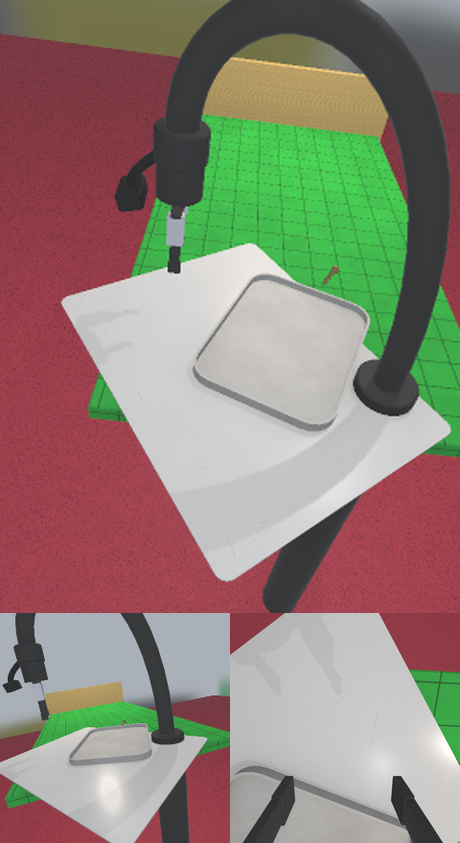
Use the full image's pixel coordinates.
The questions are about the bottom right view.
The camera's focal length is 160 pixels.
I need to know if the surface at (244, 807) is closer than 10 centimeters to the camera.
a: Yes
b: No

b

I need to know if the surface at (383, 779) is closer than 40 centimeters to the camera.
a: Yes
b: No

a

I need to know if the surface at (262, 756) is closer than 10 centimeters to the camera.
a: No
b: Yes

a

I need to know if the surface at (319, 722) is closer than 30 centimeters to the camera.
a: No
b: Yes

b

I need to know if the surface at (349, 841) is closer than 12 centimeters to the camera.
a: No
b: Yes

a

